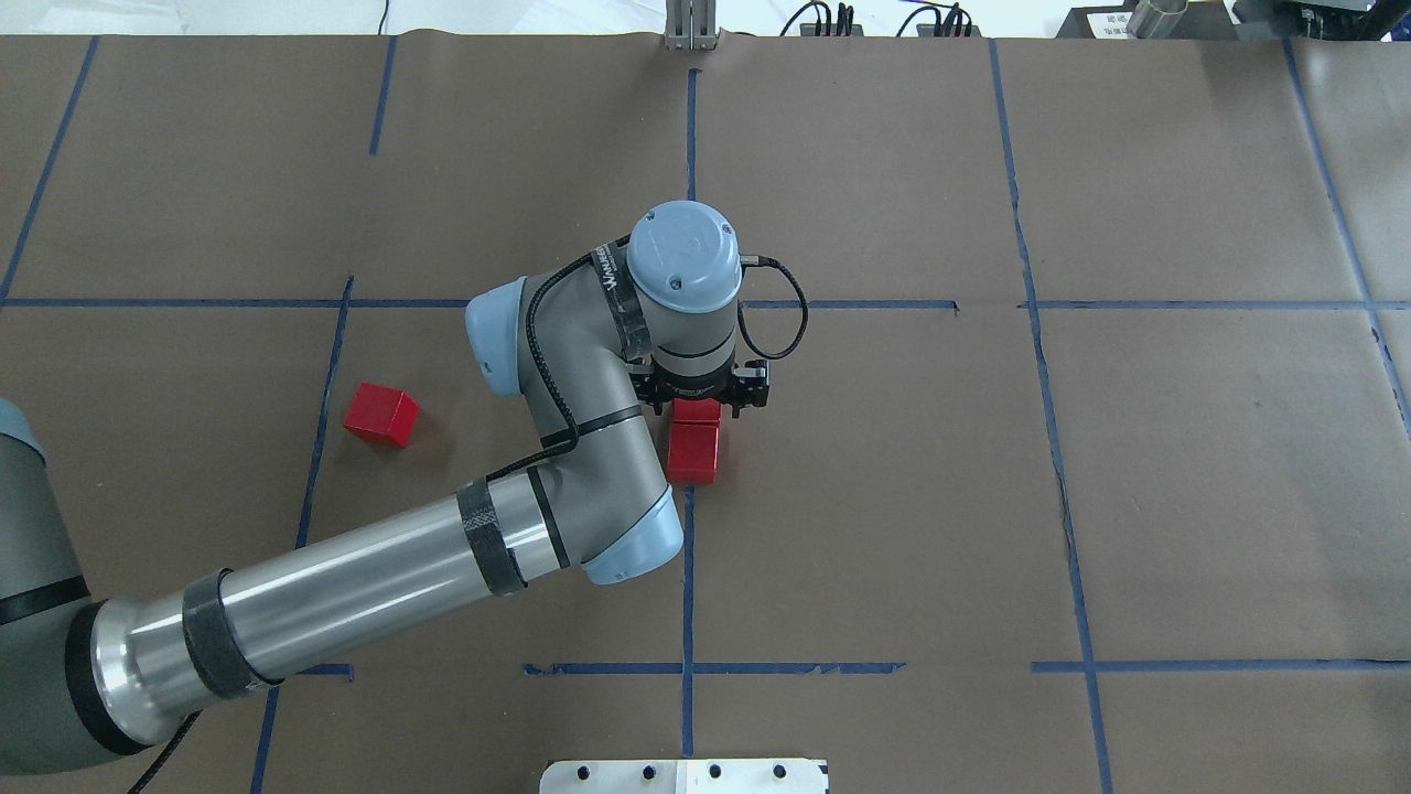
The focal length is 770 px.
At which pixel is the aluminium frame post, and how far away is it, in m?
(689, 24), 0.992 m
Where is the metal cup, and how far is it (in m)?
(1151, 19), 1.077 m
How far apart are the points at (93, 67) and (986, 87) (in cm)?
118.0
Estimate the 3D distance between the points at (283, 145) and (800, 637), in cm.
86.5
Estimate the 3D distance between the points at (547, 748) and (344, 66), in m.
0.887
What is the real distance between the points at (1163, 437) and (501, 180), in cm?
82.7
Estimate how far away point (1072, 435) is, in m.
0.846
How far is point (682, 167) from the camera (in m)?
0.971
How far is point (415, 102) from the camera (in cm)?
98.7
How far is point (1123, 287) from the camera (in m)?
0.907
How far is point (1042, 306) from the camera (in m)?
0.901
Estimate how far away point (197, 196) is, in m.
0.939
